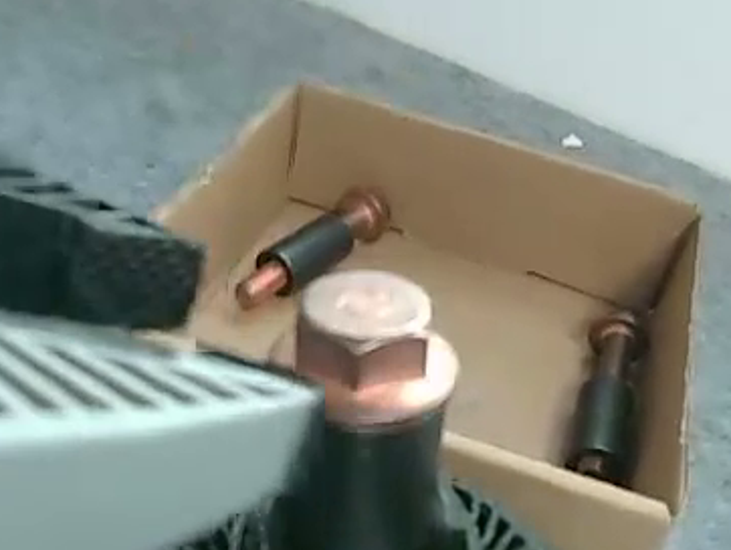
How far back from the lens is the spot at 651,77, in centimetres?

The spot at 651,77 sits about 44.5 centimetres away.

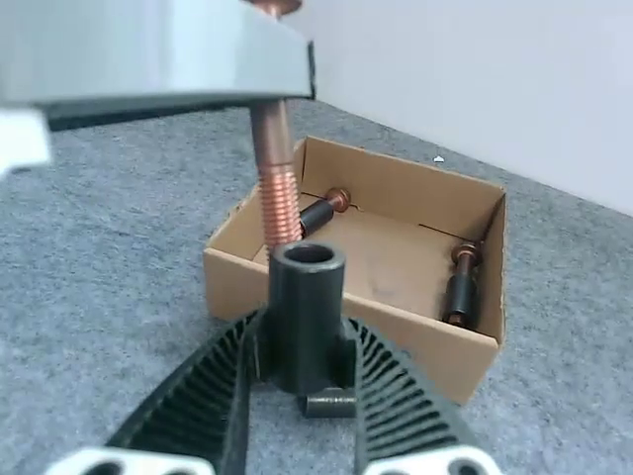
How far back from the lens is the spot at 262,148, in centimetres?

The spot at 262,148 sits about 11.7 centimetres away.

